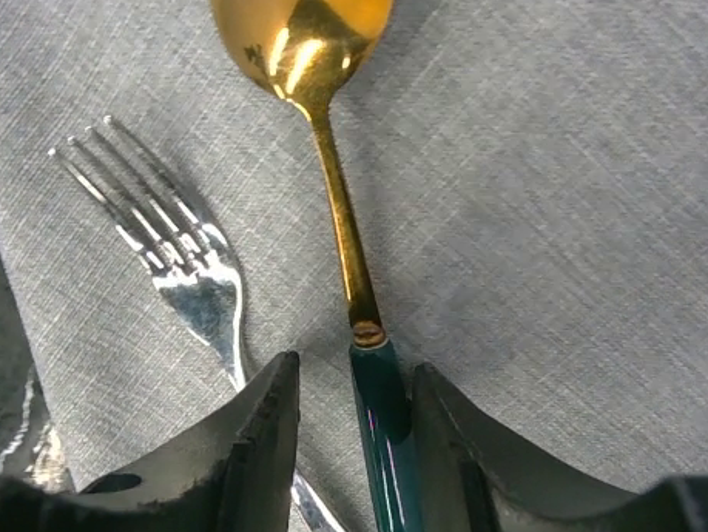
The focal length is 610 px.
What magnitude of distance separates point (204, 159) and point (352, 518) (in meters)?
0.103

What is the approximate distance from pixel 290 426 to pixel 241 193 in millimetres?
54

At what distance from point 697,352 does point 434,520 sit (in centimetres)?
7.5

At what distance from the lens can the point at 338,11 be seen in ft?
0.377

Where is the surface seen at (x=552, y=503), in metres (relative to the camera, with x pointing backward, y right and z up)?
(-0.062, 0.021, -0.025)

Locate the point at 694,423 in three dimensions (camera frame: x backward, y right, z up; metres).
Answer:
(-0.140, 0.081, -0.037)

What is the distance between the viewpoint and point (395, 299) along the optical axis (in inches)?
5.63

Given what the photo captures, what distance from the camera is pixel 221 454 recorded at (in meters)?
0.086

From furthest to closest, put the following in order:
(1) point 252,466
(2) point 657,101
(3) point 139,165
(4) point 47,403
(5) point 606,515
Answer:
1. (4) point 47,403
2. (3) point 139,165
3. (2) point 657,101
4. (1) point 252,466
5. (5) point 606,515

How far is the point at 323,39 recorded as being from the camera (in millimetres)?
117

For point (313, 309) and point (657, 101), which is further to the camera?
point (313, 309)

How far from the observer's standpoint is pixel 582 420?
14.4cm

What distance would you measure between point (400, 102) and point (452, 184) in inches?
0.82

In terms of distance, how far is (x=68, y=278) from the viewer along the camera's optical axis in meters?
0.155

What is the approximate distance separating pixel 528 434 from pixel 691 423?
0.038 metres

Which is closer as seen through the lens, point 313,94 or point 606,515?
point 606,515

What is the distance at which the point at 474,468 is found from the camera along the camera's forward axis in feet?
0.265

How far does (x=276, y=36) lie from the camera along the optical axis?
0.117 metres

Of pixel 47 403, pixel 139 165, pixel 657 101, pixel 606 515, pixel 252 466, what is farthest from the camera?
pixel 47 403

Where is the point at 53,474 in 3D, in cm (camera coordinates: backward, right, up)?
(-17.9, -9.1, -6.3)

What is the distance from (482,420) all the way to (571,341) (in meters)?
0.049

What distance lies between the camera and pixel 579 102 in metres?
0.124

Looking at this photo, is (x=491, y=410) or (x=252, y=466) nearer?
(x=252, y=466)
